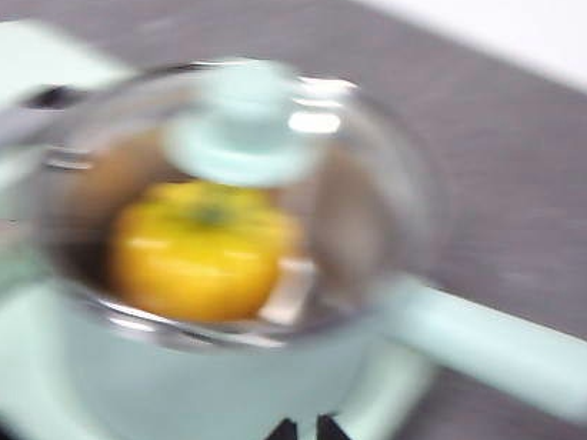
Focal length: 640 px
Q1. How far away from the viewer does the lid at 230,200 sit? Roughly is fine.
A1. Roughly 11 inches from the viewpoint.

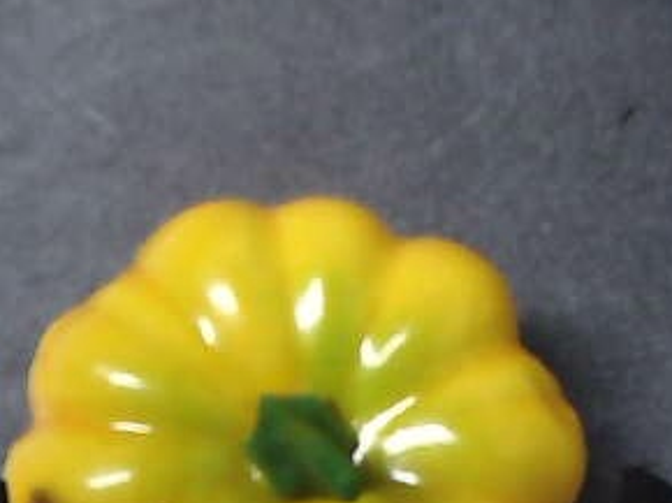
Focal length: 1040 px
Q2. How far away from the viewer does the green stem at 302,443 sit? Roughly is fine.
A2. Roughly 5 inches from the viewpoint.

